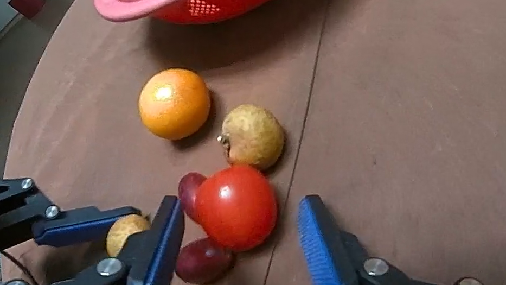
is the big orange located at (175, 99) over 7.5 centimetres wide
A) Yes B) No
B
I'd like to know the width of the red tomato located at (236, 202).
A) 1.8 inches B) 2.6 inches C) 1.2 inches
C
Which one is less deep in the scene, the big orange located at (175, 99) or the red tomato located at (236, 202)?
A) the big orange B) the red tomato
B
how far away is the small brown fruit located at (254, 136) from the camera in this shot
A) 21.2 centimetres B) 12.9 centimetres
B
